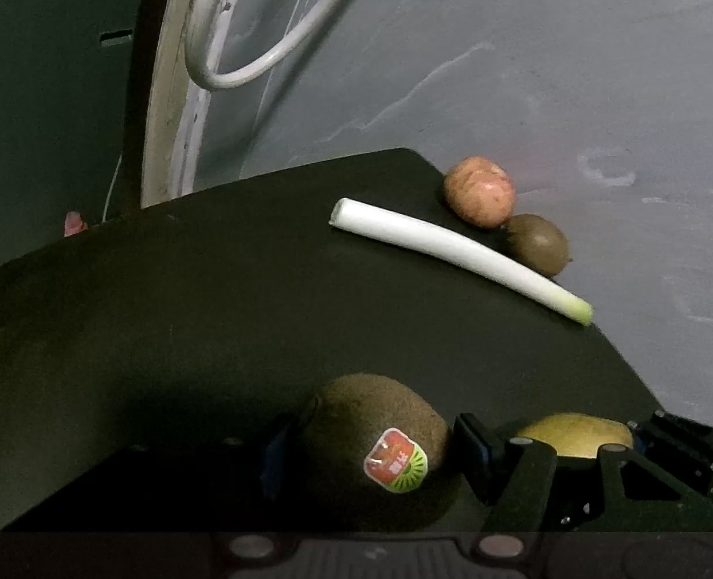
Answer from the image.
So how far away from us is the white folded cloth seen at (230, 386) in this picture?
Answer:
I can't spot any white folded cloth.
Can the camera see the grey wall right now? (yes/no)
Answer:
Yes
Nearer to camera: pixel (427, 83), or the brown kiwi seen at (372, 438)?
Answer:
Pretty sure it's the brown kiwi seen at (372, 438).
